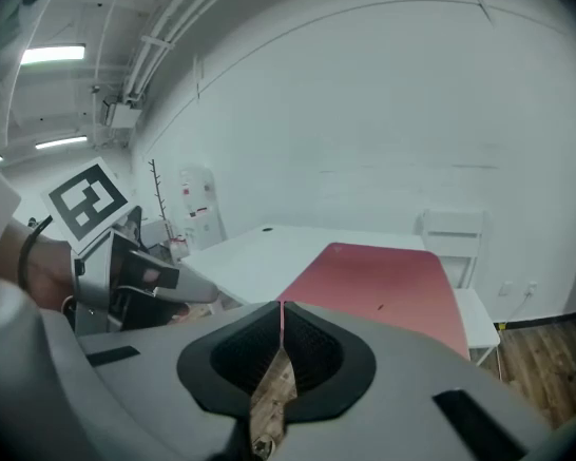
What is the Euclidean distance between the spot at (218, 177) and the mat at (379, 280), in m?

They're about 1.38 m apart.

What is the Euclidean distance between the spot at (148, 208) and the spot at (254, 361), in m?

They're about 3.76 m apart.

What is the Euclidean distance between the spot at (208, 155) and the spot at (160, 234), in m?

They're about 1.62 m apart.

What is the Euclidean distance between the spot at (155, 114) and the spot at (232, 149), in m?

They're about 1.96 m apart.

